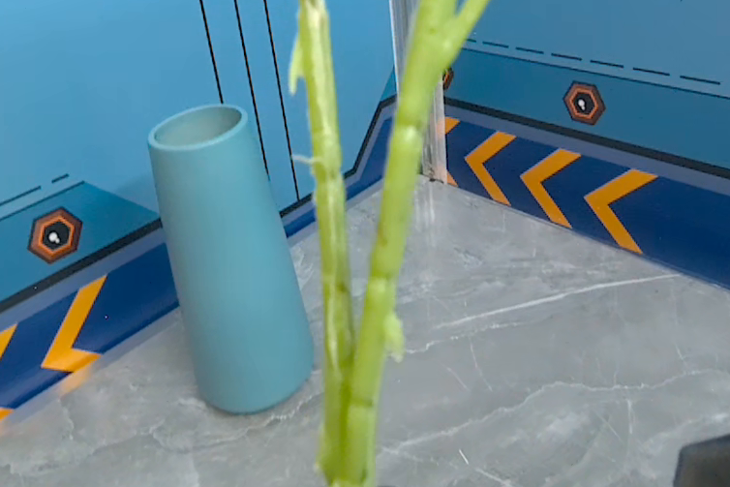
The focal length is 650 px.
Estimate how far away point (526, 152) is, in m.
0.768
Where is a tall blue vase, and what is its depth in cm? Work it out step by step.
Pixel: (230, 258)
Edge pixels: (198, 107), (265, 409)
Size in the image = √((265 - 198)² + (409 - 107)²) = 309 px
Real size ≈ 22.2 cm
Distance from the camera = focal length · real size / size in the image = 650 · 22.2 / 309 = 46.7 cm
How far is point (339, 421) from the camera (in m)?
0.088
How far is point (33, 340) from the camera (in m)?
0.574
